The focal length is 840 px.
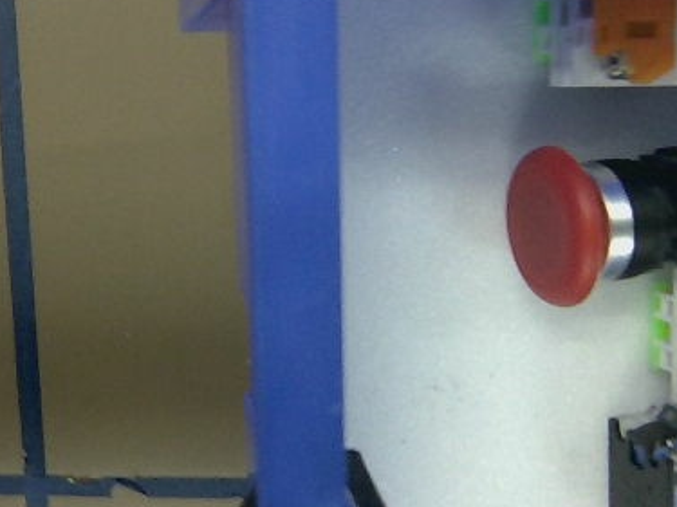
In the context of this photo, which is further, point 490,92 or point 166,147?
point 166,147

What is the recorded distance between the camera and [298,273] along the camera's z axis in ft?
0.297

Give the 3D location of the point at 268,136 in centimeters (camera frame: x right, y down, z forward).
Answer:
(-0.7, -1.2, 8.7)

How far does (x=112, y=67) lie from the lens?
335mm

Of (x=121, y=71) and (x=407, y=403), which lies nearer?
(x=407, y=403)

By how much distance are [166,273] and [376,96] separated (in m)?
0.166

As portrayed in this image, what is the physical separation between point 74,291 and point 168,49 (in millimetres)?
112

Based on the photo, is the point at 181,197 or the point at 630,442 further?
the point at 181,197

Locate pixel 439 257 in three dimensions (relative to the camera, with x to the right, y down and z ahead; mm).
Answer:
(27, 1, 232)

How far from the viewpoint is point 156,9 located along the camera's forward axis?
0.331m

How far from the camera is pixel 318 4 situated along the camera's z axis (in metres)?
0.086

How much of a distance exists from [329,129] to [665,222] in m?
0.139

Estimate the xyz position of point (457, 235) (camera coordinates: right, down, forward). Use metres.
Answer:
(0.032, -0.005, 0.231)

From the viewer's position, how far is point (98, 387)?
14.32 inches

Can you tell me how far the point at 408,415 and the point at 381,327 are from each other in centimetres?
2.7

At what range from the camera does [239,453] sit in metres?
0.372

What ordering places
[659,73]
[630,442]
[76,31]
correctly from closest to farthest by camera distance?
[659,73] < [630,442] < [76,31]

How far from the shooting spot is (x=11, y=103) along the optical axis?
0.336 meters

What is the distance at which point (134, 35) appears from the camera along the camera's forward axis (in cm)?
33.2

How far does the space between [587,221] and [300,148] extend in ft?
0.410

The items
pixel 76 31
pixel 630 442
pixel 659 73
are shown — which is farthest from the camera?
pixel 76 31

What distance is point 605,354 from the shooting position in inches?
9.37

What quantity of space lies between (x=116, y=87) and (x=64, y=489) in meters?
0.182
